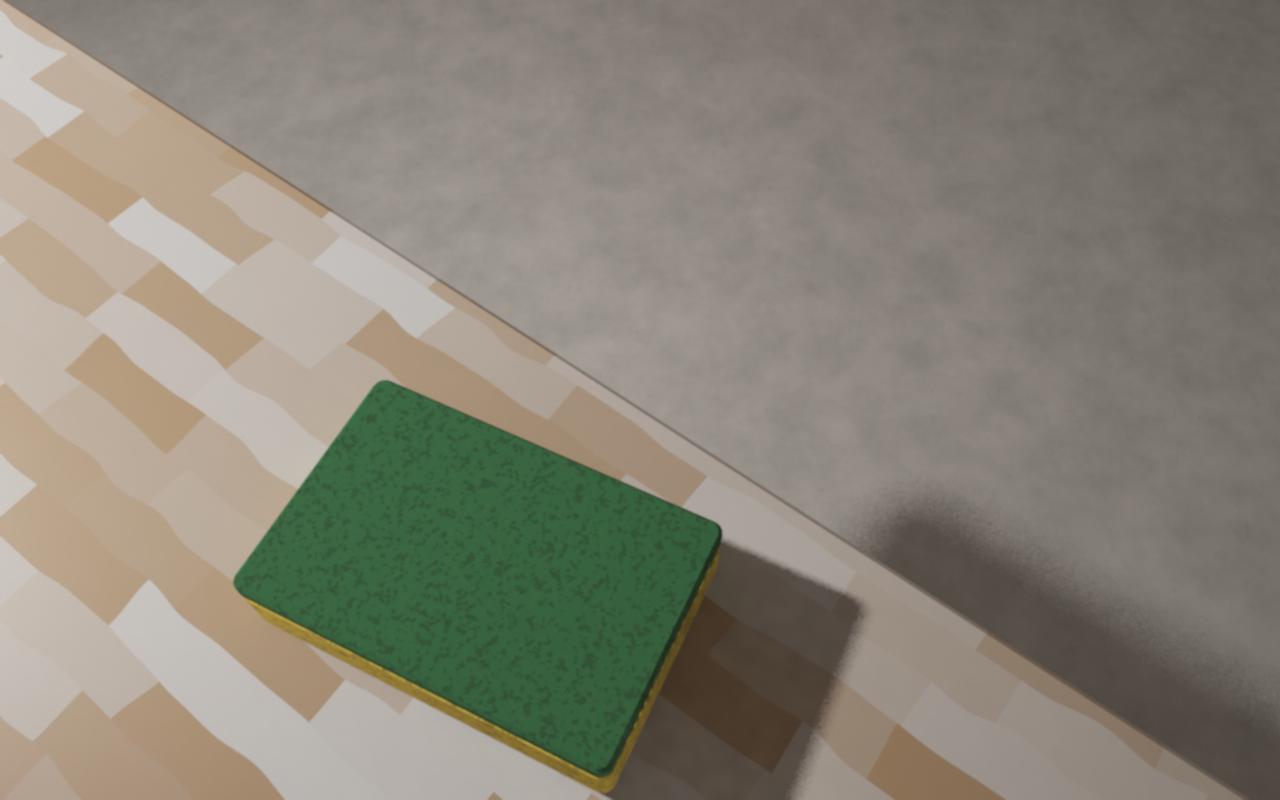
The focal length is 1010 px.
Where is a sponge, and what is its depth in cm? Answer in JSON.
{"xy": [487, 579], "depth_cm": 25.4}
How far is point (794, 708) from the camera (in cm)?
26.3
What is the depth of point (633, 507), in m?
0.265
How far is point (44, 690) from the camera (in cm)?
26.6
